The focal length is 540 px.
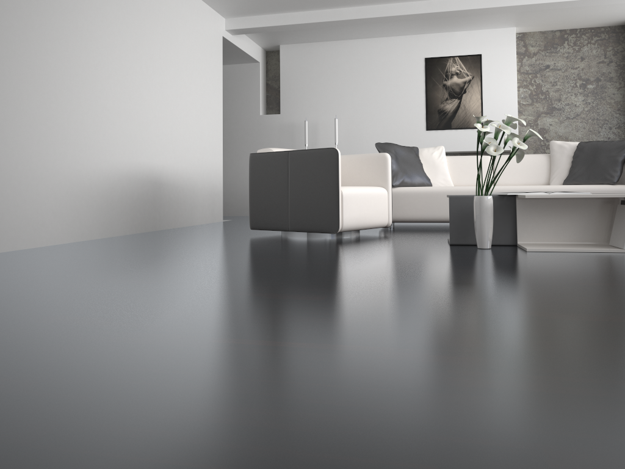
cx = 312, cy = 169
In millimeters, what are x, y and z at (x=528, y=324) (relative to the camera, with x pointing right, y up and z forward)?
(552, -395, 1375)

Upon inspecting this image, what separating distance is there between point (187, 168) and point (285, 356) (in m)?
4.65

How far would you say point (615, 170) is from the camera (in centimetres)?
470

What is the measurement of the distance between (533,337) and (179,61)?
4850 mm

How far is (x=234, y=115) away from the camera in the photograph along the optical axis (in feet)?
26.2

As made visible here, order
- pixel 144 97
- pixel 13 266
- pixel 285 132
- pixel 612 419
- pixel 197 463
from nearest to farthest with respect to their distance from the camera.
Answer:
pixel 197 463, pixel 612 419, pixel 13 266, pixel 144 97, pixel 285 132

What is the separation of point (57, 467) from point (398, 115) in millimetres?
7015

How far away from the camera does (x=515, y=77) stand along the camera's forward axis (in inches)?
280

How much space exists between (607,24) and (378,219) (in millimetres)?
4945

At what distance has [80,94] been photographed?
13.0 ft

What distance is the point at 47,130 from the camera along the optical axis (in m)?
3.61

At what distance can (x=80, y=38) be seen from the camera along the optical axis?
3.96 m

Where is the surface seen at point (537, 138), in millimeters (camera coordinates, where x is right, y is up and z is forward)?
(3042, 428, 7269)

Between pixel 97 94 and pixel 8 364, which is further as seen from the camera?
pixel 97 94

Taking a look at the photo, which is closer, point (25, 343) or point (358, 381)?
point (358, 381)

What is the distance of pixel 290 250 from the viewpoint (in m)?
3.17

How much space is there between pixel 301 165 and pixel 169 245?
1.11 metres

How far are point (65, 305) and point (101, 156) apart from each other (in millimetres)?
2720

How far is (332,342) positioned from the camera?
1230mm

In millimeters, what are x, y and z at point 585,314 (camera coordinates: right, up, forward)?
(748, -398, 1476)

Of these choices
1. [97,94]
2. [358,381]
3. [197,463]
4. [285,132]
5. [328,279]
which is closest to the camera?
[197,463]

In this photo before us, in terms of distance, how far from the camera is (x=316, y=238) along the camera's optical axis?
13.1 ft

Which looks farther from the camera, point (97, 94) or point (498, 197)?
point (97, 94)
